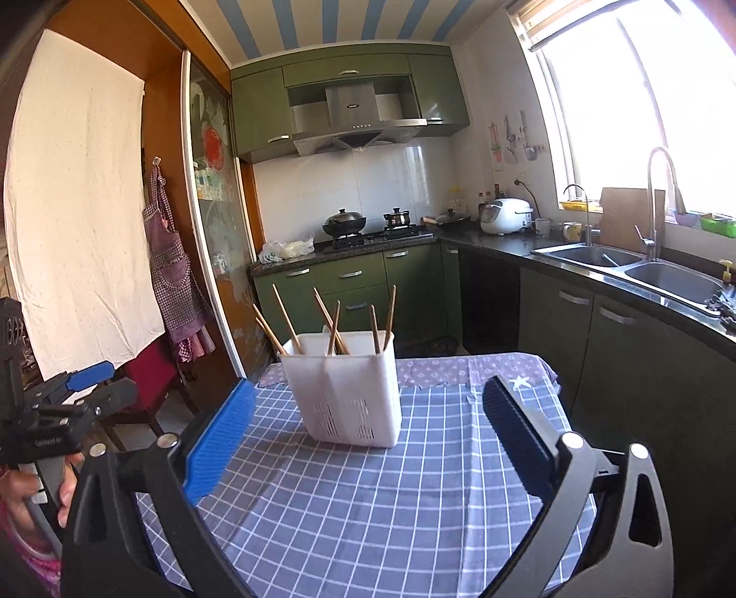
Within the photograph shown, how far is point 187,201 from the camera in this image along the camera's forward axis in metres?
1.088

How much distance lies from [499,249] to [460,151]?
4.675 feet

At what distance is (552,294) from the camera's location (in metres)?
0.824

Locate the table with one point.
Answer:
(505, 368)

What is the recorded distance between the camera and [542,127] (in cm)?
116.7

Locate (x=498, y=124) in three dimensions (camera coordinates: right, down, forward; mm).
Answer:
(930, -1251, 1537)

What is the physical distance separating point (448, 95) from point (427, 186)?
0.838 metres

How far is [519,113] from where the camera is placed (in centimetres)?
130.0

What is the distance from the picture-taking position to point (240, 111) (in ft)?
5.124

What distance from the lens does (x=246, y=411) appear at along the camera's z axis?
0.101 meters

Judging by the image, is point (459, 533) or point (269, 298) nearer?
point (459, 533)

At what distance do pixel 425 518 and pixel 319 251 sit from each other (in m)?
1.879

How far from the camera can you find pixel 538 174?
1360mm

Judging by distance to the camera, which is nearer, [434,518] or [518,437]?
[518,437]

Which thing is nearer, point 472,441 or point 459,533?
point 459,533

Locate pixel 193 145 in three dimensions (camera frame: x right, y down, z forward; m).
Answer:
(-0.891, -0.820, 1.097)

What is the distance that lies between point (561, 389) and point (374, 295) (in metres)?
1.333

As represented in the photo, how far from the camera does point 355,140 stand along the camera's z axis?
6.074 ft
